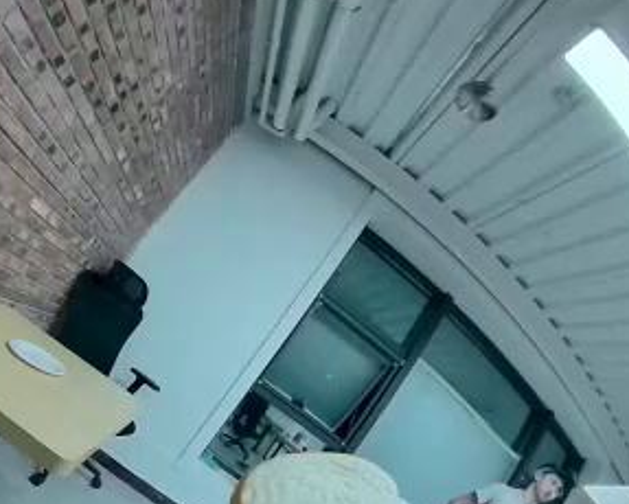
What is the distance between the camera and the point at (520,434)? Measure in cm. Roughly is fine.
Somewhere near 301 cm.
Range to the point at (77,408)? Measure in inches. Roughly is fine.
It's roughly 20 in from the lens.
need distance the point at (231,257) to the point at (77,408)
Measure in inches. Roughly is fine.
Around 69 in.
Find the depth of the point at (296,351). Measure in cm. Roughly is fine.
Its depth is about 254 cm.
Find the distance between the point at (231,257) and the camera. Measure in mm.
Looks like 2229 mm.
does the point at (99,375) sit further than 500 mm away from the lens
Yes.
